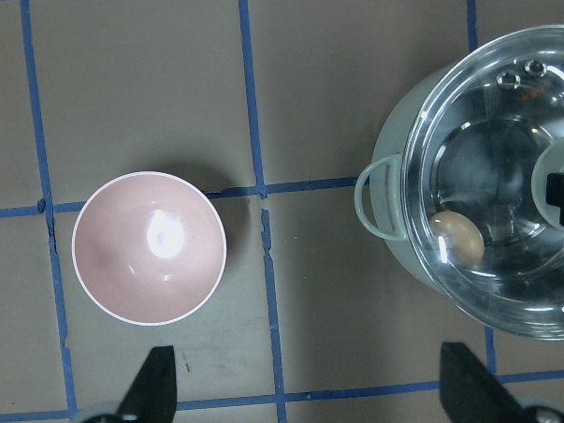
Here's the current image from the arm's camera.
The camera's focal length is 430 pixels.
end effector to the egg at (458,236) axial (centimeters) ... 23
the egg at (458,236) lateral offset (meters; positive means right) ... 0.16
